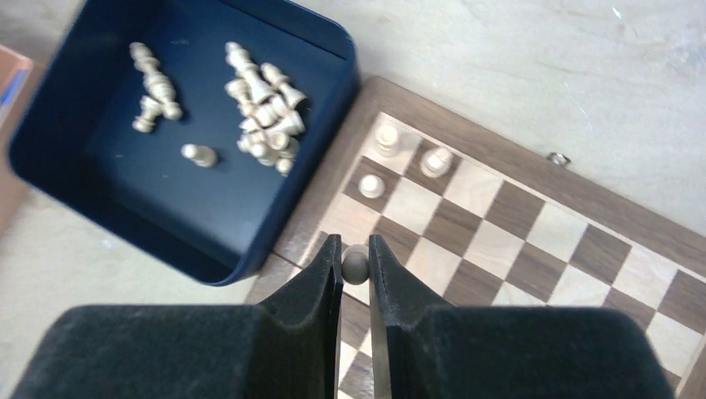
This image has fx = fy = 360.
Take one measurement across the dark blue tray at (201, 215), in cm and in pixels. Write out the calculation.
Physical size ≈ 18.9 cm
Edges: (66, 40), (310, 175)
Apparent size = √((310 - 66)² + (175 - 40)²) = 279 px
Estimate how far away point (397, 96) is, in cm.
25.1
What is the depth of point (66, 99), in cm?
25.7
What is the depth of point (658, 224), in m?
0.231
